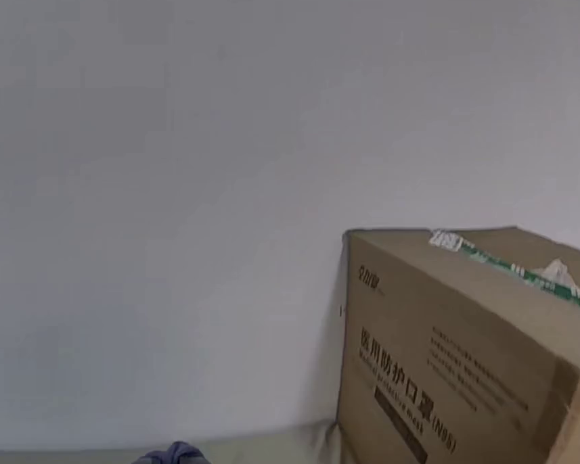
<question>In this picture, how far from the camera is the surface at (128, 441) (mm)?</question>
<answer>805</answer>
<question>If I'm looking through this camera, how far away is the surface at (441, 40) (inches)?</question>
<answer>34.2</answer>
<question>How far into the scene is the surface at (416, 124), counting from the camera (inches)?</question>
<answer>34.7</answer>
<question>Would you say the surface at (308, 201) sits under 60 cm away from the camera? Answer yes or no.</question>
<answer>no</answer>
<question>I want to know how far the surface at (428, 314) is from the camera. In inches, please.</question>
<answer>23.3</answer>
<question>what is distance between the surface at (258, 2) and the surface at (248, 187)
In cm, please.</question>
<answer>40.2</answer>
